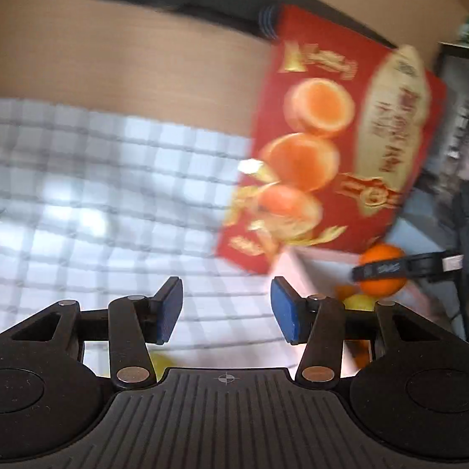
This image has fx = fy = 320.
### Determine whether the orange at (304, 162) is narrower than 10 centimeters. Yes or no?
yes

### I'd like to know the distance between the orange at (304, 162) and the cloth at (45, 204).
31.2 centimeters

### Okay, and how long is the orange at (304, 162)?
9.6 centimeters

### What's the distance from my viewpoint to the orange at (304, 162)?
37.2 centimeters

